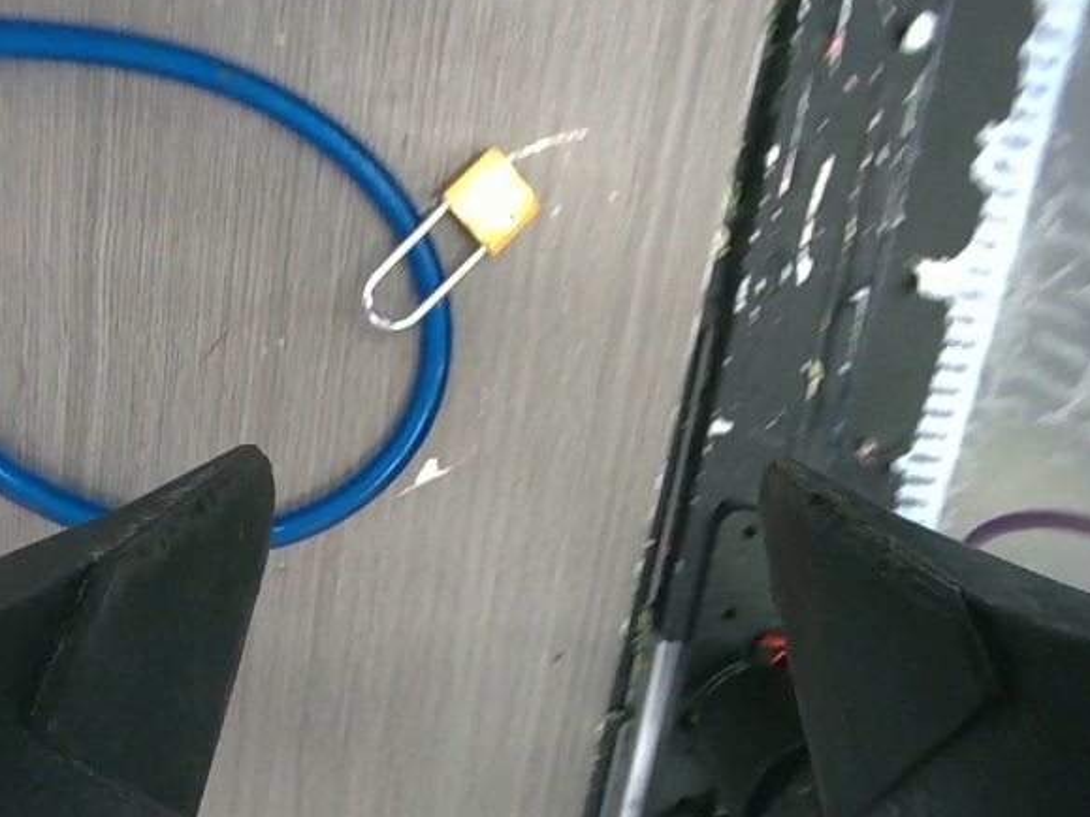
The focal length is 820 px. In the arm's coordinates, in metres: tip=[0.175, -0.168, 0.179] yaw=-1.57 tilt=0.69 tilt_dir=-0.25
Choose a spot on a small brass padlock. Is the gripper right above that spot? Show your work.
Small brass padlock: pixel (494, 204)
Going straight down, the gripper lands at: (431, 333)
Gap right in the image ~ 0.022 m
Gap up in the image ~ 0.047 m
Image right, in the arm's axes = (cos(yaw), sin(yaw)) = (cos(-1.57), sin(-1.57)) = (0.001, -1.000)
Image up, in the arm's axes = (-sin(yaw), cos(yaw)) = (1.000, 0.001)
Move = gap right * image right + gap up * image up = 0.022 * (0.001, -1.000) + 0.047 * (1.000, 0.001) = (0.047, -0.022) m
Target = tip + move = (0.175, -0.168) + (0.047, -0.022) = (0.222, -0.190) m
Distance to move = sqrt(0.047**2 + (-0.022)**2) = 0.052 m
Lined up (within 0.02 m)? 0.052 >= 0.02, so no
